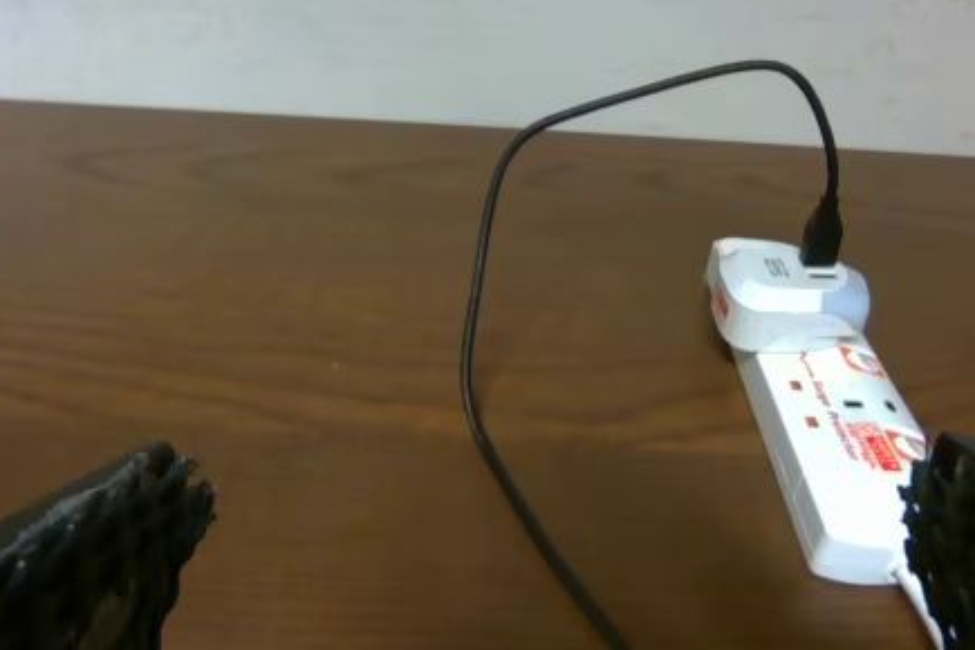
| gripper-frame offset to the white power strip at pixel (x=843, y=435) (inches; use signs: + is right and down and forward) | +4.9, +5.0, +6.6 |
